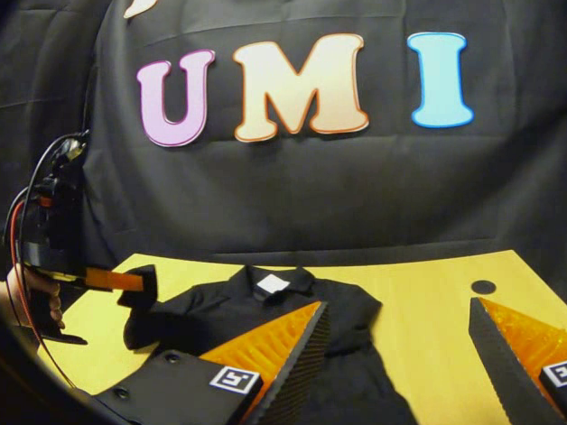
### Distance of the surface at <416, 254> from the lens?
78.8 centimetres.

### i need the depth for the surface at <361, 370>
Looks like 35.5 centimetres.

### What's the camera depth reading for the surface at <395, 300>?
Somewhere near 50.6 centimetres.

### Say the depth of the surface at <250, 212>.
The surface at <250, 212> sits about 83.8 centimetres away.

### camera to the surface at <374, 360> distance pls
The depth is 37.2 centimetres.

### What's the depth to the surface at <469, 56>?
Roughly 56.2 centimetres.

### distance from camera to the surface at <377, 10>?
Roughly 59.7 centimetres from the viewpoint.

